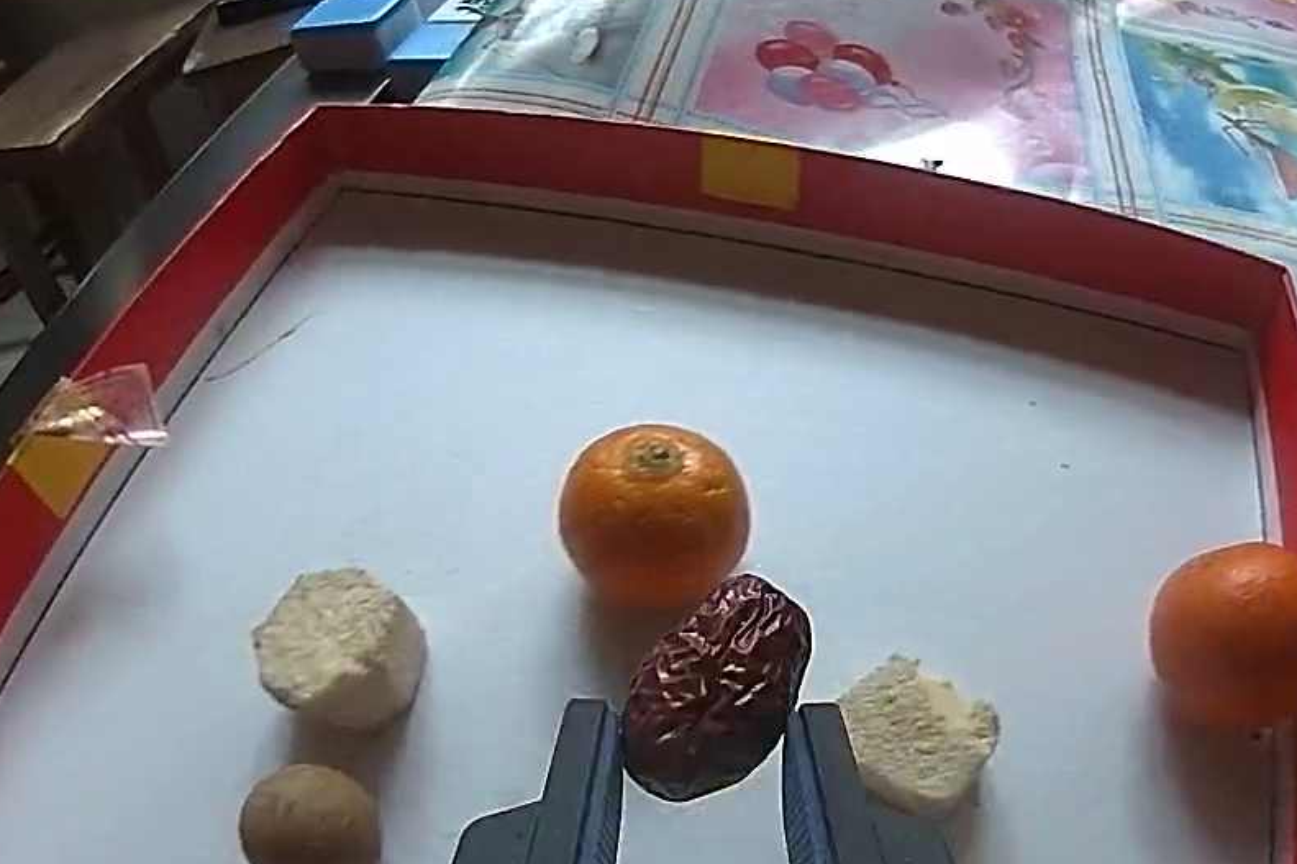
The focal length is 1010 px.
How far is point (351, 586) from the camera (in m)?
0.168
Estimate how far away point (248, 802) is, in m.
0.142
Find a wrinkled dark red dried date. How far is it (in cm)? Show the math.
Location: (712, 695)
Edge pixels: (637, 782), (796, 605)
Span in the image = √((796 − 637)² + (782 − 605)²) = 238 px
Actual span ≈ 3.0 cm
Depth = focal length × actual span ÷ span in the image = 1010 × 3.0 ÷ 238 = 12.7 cm
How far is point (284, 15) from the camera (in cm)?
104.9
